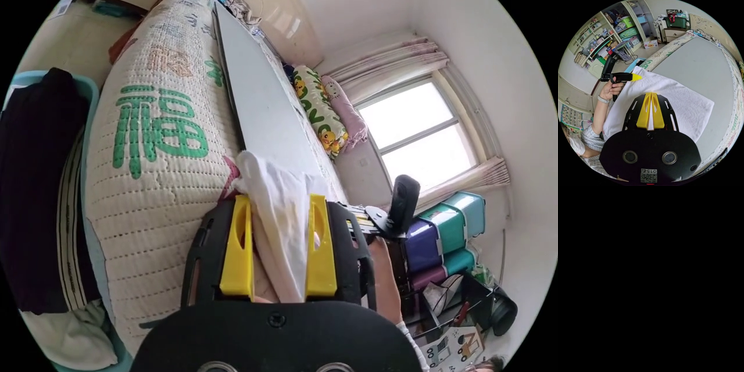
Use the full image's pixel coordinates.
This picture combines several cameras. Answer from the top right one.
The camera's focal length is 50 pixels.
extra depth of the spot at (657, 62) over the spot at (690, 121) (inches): 7
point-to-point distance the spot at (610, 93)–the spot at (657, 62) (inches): 13
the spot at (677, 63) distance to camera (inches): 10
